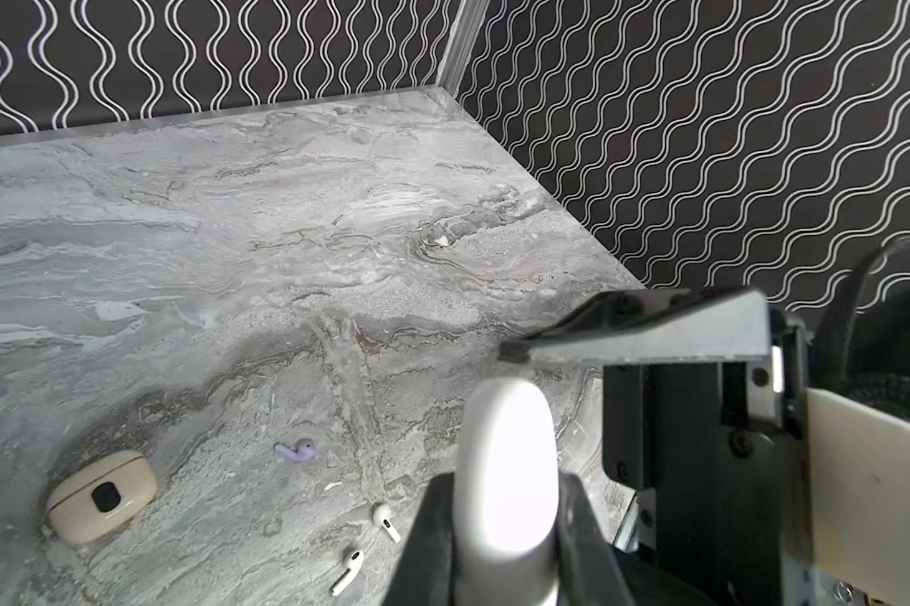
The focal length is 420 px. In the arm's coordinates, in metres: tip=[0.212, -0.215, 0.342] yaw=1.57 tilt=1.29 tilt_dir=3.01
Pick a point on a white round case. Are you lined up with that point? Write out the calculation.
White round case: at (506, 514)
Spot straight below the gripper: (507, 504)
Error right in the image ≈ -0.009 m
Error up in the image ≈ -0.008 m
Image right, in the arm's axes = (cos(yaw), sin(yaw)) = (cos(1.57), sin(1.57)) = (0.001, 1.000)
Image up, in the arm's axes = (-sin(yaw), cos(yaw)) = (-1.000, 0.001)
Move = error right · image right + error up · image up = -0.009 · (0.001, 1.000) + (-0.008) · (-1.000, 0.001) = (0.008, -0.009) m
Target = tip + move = (0.212, -0.215) + (0.008, -0.009) = (0.220, -0.224) m
Length of the move = √(0.008² + (-0.009)²) = 0.012 m
Lined up (within 0.02 m)? 0.012 < 0.02, so yes
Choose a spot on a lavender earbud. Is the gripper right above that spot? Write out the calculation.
Lavender earbud: at (301, 452)
Spot straight below the gripper: (507, 504)
Error right in the image ≈ -0.055 m
Error up in the image ≈ 0.125 m
Image right, in the arm's axes = (cos(yaw), sin(yaw)) = (cos(1.57), sin(1.57)) = (0.001, 1.000)
Image up, in the arm's axes = (-sin(yaw), cos(yaw)) = (-1.000, 0.001)
Move = error right · image right + error up · image up = -0.055 · (0.001, 1.000) + 0.125 · (-1.000, 0.001) = (-0.125, -0.055) m
Target = tip + move = (0.212, -0.215) + (-0.125, -0.055) = (0.087, -0.270) m
Length of the move = √((-0.125)² + (-0.055)²) = 0.137 m
Lined up (within 0.02 m)? 0.137 ≥ 0.02, so no
